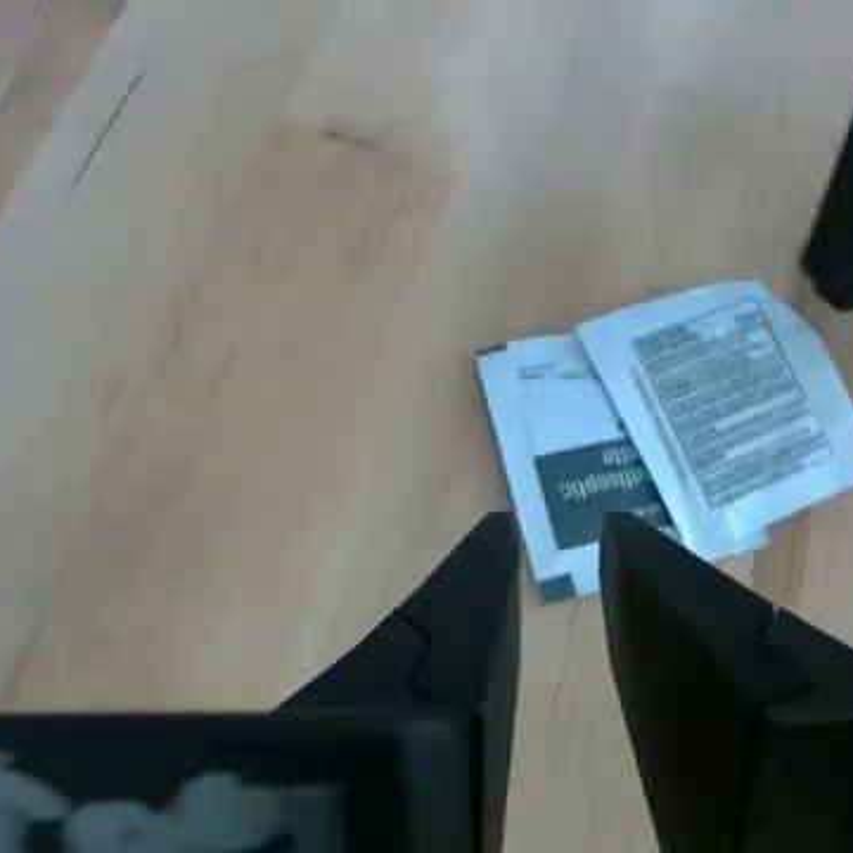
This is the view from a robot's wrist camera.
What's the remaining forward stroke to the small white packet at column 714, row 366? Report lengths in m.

0.077 meters

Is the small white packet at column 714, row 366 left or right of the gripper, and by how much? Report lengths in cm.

right 3.8 centimeters

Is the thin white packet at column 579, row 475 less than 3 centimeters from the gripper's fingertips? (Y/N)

N

